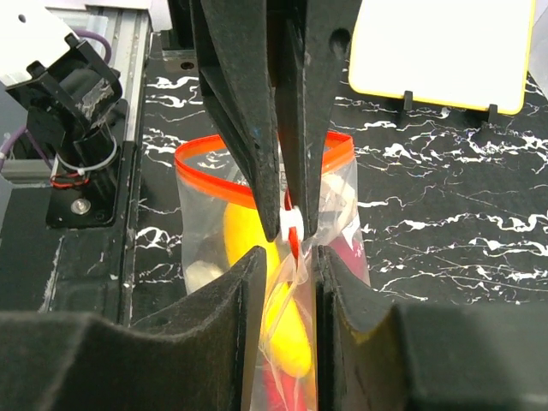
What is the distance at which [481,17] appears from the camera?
55.8 centimetres

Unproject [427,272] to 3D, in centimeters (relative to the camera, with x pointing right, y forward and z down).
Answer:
(18.8, 43.7, 8.2)

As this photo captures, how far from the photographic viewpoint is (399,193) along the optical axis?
1.632 ft

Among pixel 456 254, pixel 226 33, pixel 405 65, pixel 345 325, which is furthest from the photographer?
pixel 405 65

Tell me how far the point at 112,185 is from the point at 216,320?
1.400 feet

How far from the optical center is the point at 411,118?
0.577 m

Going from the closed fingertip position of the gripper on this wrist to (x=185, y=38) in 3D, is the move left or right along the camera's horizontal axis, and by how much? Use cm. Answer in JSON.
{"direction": "left", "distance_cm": 4.4}

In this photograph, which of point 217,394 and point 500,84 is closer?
point 217,394

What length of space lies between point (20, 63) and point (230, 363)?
359mm

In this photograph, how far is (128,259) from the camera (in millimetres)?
419

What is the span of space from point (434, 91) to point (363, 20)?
0.154 metres

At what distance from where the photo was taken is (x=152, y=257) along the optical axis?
42.1cm

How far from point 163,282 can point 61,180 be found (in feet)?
0.572

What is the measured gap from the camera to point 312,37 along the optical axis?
0.123m

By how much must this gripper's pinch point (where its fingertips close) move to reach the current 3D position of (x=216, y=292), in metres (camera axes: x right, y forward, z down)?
(-0.020, -0.055, 0.003)

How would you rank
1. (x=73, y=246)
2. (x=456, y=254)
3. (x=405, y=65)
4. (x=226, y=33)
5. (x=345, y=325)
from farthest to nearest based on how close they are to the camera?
1. (x=405, y=65)
2. (x=456, y=254)
3. (x=73, y=246)
4. (x=226, y=33)
5. (x=345, y=325)

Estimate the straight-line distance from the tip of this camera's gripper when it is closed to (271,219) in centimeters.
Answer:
1.5

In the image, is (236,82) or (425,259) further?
(425,259)

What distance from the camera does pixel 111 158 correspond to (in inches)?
18.26

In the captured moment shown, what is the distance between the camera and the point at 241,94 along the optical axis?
12.9cm

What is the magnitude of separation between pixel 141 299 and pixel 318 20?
0.351 meters

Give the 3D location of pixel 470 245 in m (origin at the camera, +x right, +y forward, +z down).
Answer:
(0.257, 0.463, 0.052)

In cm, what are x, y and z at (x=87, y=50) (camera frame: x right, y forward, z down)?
(-17.6, 37.0, -14.8)

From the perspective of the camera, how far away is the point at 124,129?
506mm

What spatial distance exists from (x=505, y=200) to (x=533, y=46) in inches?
16.37

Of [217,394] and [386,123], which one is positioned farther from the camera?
[386,123]

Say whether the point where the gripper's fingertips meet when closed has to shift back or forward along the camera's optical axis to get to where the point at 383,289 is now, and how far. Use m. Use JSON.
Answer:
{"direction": "forward", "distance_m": 0.272}
